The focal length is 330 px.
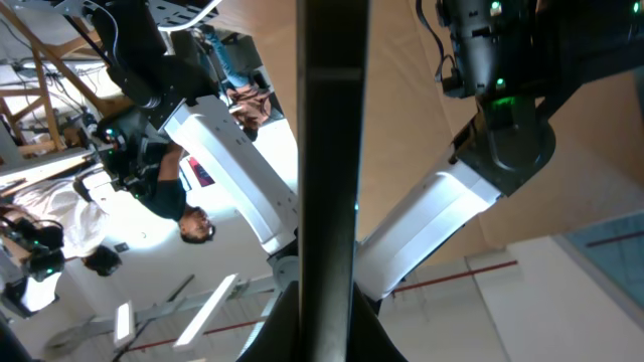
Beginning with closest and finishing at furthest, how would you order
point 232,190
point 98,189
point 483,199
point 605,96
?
point 483,199, point 232,190, point 605,96, point 98,189

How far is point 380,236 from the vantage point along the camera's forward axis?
335 mm

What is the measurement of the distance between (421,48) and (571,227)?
616 millimetres

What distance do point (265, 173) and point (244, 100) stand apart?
3.323 metres

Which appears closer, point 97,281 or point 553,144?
point 553,144

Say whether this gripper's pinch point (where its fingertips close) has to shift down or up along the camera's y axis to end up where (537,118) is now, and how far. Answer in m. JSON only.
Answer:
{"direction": "up", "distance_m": 0.081}

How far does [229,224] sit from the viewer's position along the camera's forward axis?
3.991 meters

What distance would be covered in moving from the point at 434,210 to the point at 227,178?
0.219 meters

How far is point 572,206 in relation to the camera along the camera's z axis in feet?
2.763

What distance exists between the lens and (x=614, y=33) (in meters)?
0.218

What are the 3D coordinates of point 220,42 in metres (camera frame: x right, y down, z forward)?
(-1.065, -1.430, 3.345)

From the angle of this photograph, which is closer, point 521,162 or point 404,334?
point 521,162

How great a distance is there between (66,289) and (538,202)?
5.551 m

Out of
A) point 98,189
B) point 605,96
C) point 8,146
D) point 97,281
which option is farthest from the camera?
point 97,281

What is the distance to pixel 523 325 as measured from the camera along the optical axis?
2.319m

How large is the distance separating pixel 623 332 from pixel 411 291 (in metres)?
2.103

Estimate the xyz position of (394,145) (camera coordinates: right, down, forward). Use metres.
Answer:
(0.194, -0.100, 0.900)

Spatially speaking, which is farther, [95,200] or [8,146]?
[95,200]

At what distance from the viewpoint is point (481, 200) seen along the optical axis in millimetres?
278

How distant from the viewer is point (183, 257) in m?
4.231

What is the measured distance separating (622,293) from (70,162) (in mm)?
2593

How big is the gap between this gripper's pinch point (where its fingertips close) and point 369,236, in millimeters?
268

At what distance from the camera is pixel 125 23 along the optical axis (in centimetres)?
35.0

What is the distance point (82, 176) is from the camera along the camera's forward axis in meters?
2.003

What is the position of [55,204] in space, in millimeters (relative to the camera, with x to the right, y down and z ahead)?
(-1673, 143, 2013)

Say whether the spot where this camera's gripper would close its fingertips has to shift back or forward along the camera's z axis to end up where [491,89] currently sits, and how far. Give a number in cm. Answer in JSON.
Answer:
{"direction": "forward", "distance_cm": 16.0}

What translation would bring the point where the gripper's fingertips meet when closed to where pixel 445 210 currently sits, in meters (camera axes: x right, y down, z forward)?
(0.110, -0.007, 0.200)
